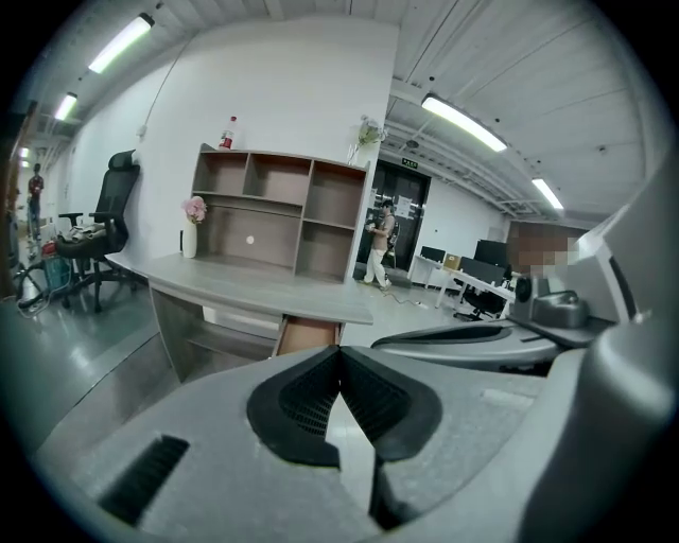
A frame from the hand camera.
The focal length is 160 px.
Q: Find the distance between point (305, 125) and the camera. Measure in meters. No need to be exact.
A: 0.7 m
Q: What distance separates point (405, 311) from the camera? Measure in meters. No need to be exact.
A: 2.3 m
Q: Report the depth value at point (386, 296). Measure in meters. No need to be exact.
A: 2.8 m
